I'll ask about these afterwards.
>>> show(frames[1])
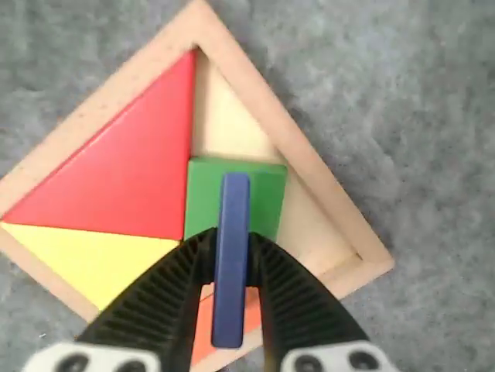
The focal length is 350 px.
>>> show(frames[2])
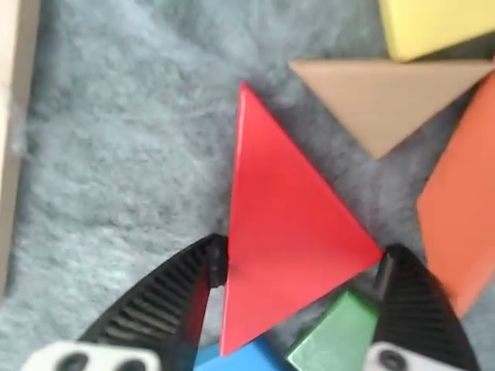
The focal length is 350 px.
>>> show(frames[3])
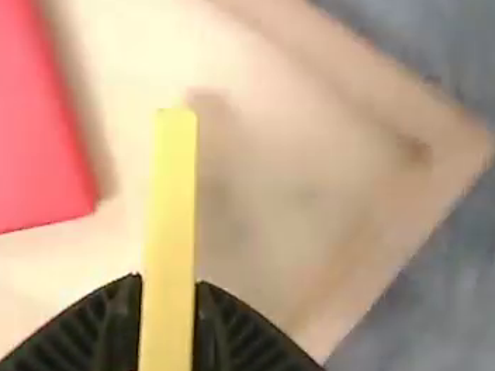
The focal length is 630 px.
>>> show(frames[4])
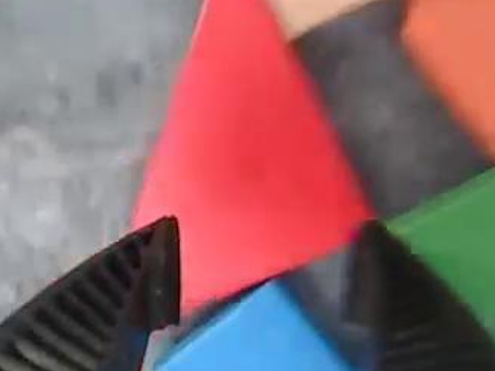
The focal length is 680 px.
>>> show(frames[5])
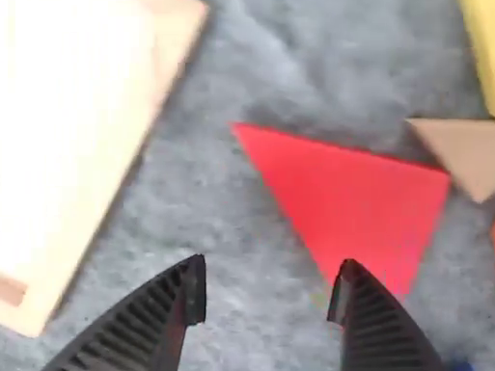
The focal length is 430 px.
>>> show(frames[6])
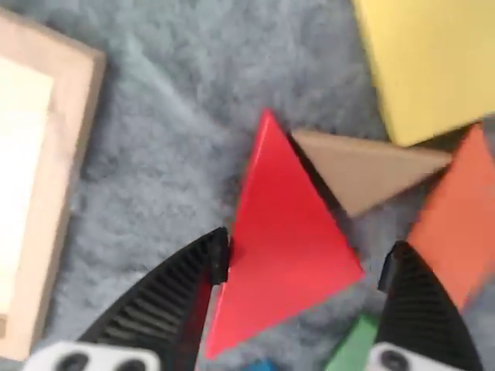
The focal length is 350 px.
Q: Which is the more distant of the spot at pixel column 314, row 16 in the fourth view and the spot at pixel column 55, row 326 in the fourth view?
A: The spot at pixel column 314, row 16 in the fourth view.
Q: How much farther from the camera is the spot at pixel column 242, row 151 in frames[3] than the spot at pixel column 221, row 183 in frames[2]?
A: 3cm.
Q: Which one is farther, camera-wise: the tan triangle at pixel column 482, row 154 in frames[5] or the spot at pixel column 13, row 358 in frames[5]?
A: The spot at pixel column 13, row 358 in frames[5].
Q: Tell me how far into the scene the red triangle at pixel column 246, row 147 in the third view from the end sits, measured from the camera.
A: 14cm.
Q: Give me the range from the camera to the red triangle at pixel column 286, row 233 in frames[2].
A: 11cm.
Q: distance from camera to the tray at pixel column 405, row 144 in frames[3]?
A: 14cm.
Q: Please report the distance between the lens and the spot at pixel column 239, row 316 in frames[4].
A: 15cm.
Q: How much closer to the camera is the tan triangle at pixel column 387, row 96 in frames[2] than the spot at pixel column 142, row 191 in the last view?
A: 3cm.
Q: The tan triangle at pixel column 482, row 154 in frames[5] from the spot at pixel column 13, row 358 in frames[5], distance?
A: 17cm.
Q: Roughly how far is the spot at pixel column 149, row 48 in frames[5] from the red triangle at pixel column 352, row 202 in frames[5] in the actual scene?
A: 8cm.
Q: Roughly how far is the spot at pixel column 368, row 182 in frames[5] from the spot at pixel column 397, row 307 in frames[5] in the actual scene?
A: 4cm.
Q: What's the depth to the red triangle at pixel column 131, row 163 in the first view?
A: 13cm.
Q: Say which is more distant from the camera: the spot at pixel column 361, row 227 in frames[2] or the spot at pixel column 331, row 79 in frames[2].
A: The spot at pixel column 361, row 227 in frames[2].
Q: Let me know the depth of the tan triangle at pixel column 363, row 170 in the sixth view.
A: 11cm.
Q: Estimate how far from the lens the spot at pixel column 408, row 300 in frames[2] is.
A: 9cm.
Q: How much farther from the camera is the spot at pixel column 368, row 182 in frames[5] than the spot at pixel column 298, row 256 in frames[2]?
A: 2cm.
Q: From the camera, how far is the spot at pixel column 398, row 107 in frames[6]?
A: 10cm.
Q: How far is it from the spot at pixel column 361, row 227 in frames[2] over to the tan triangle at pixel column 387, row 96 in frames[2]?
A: 4cm.
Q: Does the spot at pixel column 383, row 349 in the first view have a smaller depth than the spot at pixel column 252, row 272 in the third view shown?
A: Nope.
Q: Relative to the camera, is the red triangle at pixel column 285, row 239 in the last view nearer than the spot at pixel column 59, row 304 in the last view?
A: Yep.
